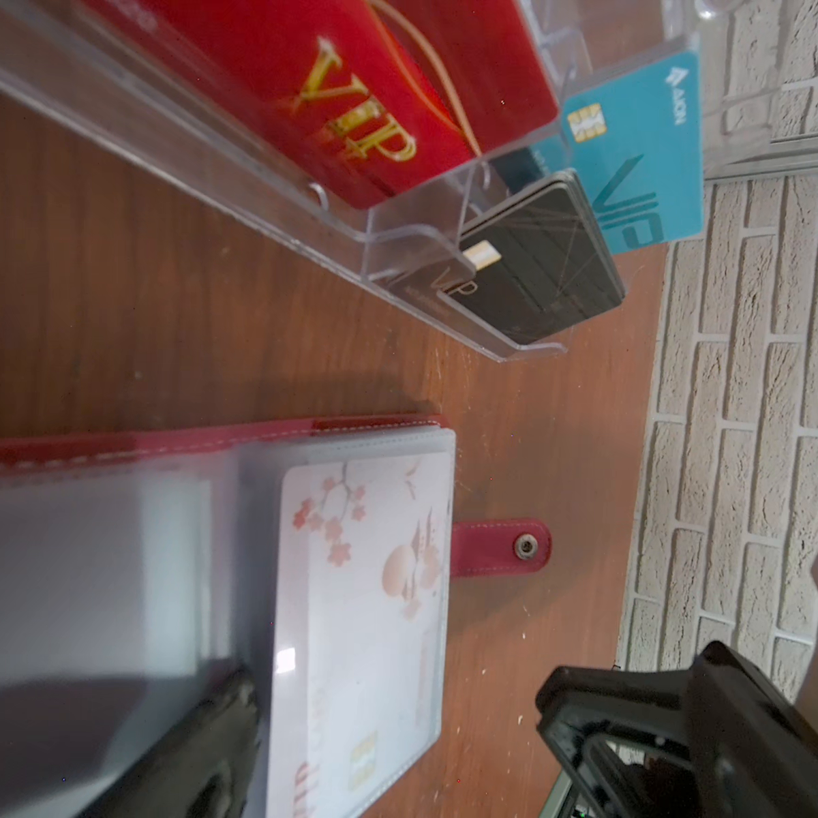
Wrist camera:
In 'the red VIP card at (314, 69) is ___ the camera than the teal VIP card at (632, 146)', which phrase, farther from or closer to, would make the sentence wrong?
farther from
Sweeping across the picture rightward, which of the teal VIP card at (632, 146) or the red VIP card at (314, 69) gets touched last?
the teal VIP card
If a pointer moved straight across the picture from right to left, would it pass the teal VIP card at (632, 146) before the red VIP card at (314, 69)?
yes
